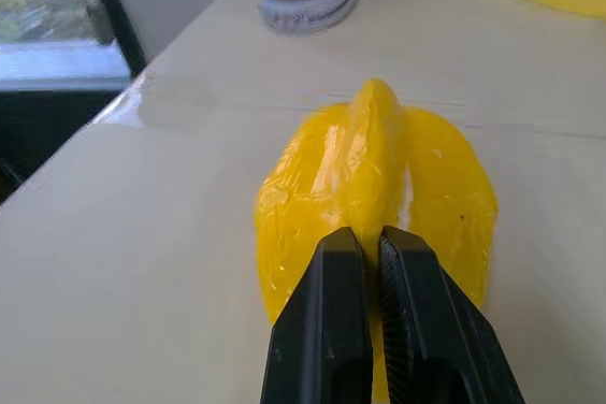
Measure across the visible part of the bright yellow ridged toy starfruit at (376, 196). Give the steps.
Real size ≈ 7.2 cm
Opposite edges: (256, 206), (492, 187)
Apparent size = √((492 − 256)² + (206 − 187)²) = 237 px
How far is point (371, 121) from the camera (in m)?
0.110
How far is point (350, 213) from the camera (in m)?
0.099
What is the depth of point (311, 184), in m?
0.118
